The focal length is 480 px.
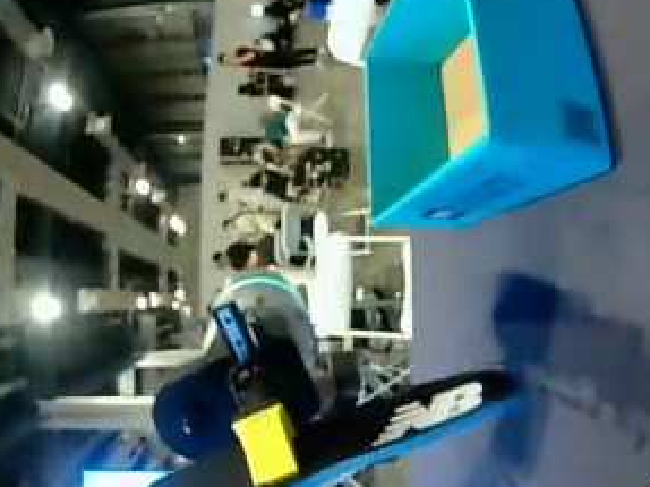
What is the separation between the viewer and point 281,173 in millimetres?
5967

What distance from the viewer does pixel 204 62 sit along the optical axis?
707.7 centimetres

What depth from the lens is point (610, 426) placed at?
367 millimetres

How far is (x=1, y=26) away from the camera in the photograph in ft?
15.830

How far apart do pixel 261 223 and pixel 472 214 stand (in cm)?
541.0

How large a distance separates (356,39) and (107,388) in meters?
6.481

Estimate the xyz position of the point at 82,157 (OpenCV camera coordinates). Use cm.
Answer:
(-387.8, -155.5, 698.4)

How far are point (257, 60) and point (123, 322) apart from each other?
4349 millimetres

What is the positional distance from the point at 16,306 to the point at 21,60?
11.277ft

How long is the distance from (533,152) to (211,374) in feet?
1.029

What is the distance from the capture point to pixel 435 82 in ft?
2.540

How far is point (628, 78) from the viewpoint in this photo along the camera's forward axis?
362mm

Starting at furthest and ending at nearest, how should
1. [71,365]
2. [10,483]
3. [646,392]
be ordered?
[71,365] > [10,483] > [646,392]

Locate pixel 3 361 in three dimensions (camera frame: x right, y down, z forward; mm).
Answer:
(-4083, 1267, 4906)

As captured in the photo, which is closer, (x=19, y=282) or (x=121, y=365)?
(x=19, y=282)

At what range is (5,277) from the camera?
16.908 ft

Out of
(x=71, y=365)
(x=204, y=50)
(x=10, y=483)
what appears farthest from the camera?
(x=204, y=50)

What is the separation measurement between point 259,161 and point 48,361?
13.371 ft

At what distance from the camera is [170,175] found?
7.334 meters

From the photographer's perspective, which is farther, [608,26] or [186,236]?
[186,236]

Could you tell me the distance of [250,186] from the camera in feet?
20.837

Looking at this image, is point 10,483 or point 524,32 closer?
point 524,32

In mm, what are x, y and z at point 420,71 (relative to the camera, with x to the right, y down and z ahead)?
(158, -300, 772)
